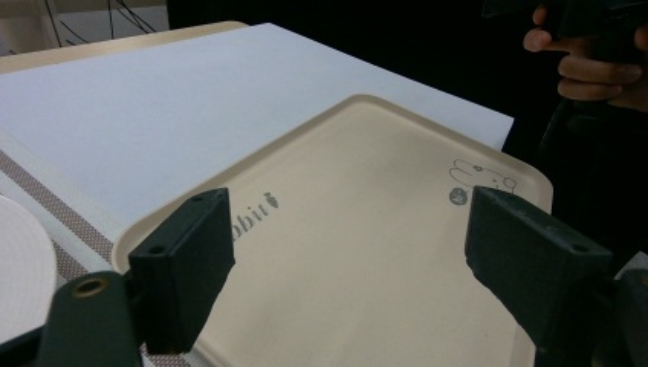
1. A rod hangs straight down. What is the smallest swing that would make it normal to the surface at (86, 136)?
About 0 degrees.
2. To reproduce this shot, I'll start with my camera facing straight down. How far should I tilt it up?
About 50 degrees.
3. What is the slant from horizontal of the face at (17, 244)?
About 20 degrees.
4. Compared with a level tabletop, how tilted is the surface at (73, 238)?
About 1 degree.
